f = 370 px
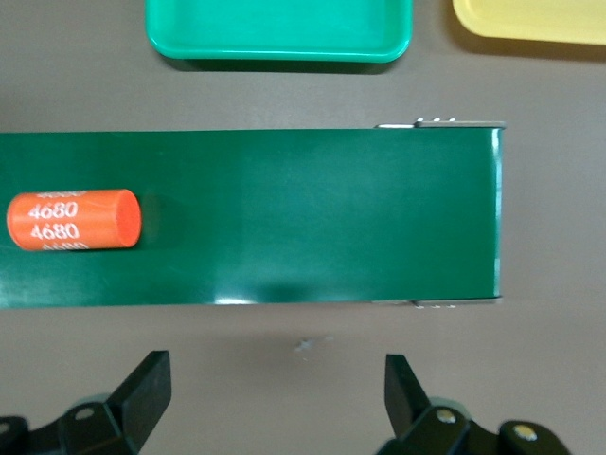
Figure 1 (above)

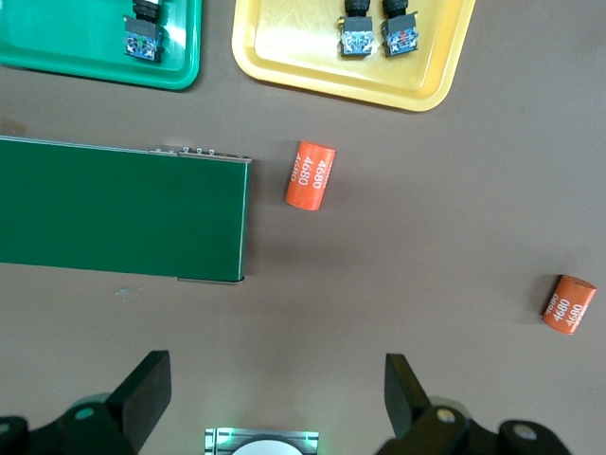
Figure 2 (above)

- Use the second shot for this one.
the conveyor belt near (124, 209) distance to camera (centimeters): 42.7
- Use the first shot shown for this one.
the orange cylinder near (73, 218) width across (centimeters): 4.3
